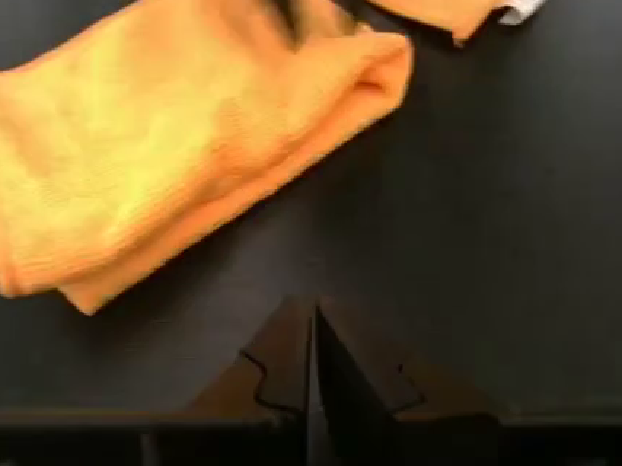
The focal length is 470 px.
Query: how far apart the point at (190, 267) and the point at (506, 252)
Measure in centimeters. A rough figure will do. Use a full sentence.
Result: From the point at (190, 267) to the point at (506, 252) it is 12 centimetres.
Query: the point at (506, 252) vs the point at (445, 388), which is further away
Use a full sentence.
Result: Of the point at (506, 252) and the point at (445, 388), the one with the larger depth is the point at (506, 252).
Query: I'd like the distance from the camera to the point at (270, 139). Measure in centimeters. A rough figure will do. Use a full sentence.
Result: Seen from the camera, the point at (270, 139) lies at a depth of 18 centimetres.
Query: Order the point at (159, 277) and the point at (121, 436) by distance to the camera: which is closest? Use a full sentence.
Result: Of the point at (159, 277) and the point at (121, 436), the shallower in depth is the point at (121, 436).
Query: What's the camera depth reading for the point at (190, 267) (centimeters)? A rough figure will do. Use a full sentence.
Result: The point at (190, 267) has a depth from the camera of 18 centimetres.
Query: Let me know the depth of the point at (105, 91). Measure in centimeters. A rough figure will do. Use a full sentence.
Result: The range from the camera to the point at (105, 91) is 19 centimetres.
